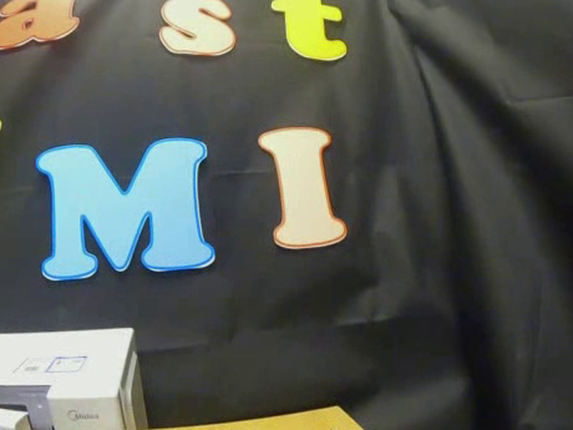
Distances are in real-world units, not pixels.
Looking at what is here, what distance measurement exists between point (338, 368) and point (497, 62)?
89.1 centimetres

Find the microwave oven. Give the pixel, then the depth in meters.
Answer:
(19, 399), 0.314 meters

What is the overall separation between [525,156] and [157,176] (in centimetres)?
78.6

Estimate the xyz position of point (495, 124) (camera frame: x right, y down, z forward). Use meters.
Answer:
(0.491, -0.256, 0.829)

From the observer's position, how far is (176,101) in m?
0.816

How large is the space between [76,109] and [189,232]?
0.390 meters

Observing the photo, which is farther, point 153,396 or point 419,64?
point 419,64

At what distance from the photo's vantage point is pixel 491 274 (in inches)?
31.97

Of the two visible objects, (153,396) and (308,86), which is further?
(308,86)

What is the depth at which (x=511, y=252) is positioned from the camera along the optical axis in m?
0.781

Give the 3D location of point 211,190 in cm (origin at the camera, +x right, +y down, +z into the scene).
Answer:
(-15.1, -5.9, 80.4)

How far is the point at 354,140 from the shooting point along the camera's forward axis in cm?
93.6

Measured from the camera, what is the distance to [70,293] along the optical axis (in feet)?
2.188

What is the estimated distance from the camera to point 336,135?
0.926 m

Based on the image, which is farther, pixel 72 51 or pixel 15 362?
pixel 72 51

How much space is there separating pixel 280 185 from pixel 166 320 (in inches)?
15.63

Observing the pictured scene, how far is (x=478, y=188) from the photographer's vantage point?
864 mm

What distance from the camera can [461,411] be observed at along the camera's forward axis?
0.796 meters
